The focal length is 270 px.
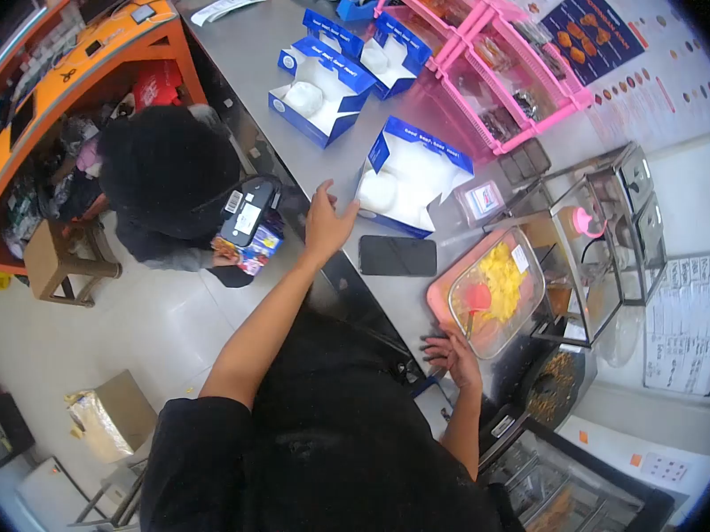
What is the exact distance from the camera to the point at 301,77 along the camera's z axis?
51.9 centimetres

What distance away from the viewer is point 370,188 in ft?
1.708

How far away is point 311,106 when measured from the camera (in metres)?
0.513

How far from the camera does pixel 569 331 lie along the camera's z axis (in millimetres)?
583

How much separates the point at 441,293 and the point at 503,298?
0.534 ft

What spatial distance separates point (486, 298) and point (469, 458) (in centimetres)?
34.4

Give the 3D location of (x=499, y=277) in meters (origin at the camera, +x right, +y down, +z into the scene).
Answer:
(0.348, 0.027, 0.594)

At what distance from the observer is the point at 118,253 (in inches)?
44.88

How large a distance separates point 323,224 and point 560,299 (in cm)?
69.9

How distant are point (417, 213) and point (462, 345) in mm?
302

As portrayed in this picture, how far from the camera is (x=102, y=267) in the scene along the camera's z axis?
1.047 metres

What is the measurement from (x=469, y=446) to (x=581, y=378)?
61.8cm

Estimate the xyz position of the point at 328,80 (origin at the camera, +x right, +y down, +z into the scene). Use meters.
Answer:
(-0.056, -0.420, 0.511)

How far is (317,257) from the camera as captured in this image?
42.8cm

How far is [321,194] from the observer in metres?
0.475

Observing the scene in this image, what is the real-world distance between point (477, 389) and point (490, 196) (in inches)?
18.45

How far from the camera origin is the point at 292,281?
1.315 ft

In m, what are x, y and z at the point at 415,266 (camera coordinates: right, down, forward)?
(0.128, 0.001, 0.566)
